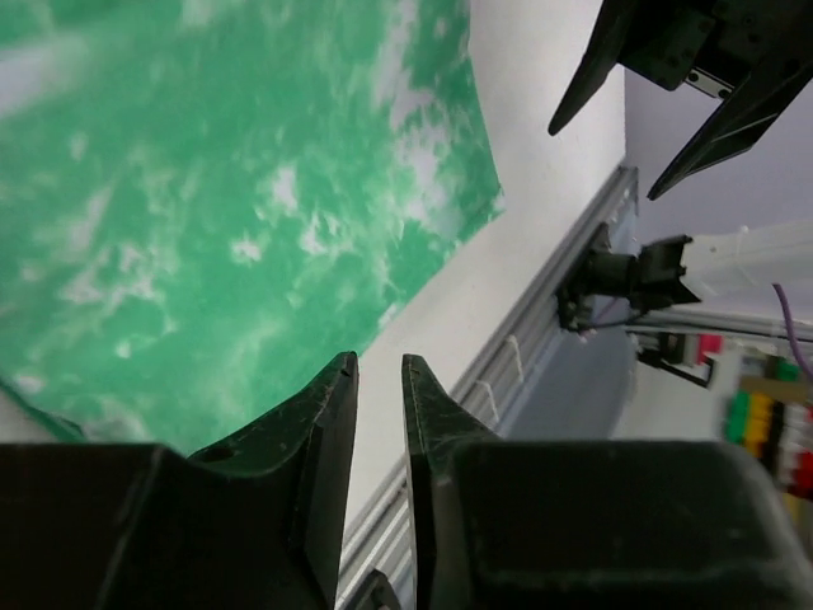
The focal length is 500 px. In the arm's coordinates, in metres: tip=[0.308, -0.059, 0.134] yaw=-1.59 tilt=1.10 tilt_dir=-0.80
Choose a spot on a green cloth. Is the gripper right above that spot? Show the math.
Green cloth: at (238, 178)
Where the gripper would land: (214, 327)
Error right in the image: about 0.018 m
Error up in the image: about 0.057 m
Image right, in the arm's axes = (cos(yaw), sin(yaw)) = (cos(-1.59), sin(-1.59)) = (-0.019, -1.000)
Image up, in the arm's axes = (-sin(yaw), cos(yaw)) = (1.000, -0.019)
Move = error right * image right + error up * image up = 0.018 * (-0.019, -1.000) + 0.057 * (1.000, -0.019) = (0.057, -0.019) m
Target = tip + move = (0.308, -0.059) + (0.057, -0.019) = (0.365, -0.078) m
Length of the move = sqrt(0.057^2 + (-0.019)^2) = 0.060 m
Lined up (within 0.02 m)? 0.060 >= 0.02, so no
